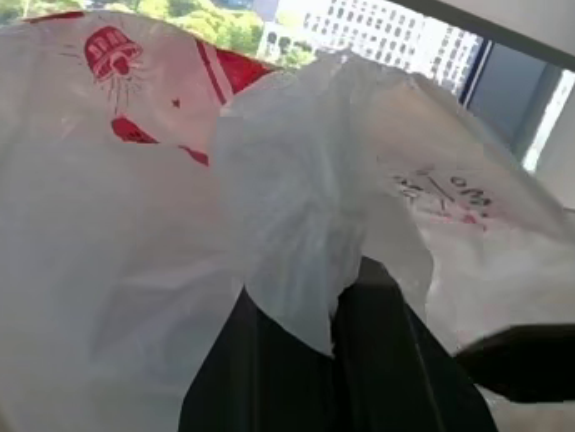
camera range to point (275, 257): 74 millimeters
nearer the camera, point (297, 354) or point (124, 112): point (297, 354)
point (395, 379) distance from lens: 66 millimeters
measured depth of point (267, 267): 74 millimeters
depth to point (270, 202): 79 millimeters
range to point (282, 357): 68 millimeters
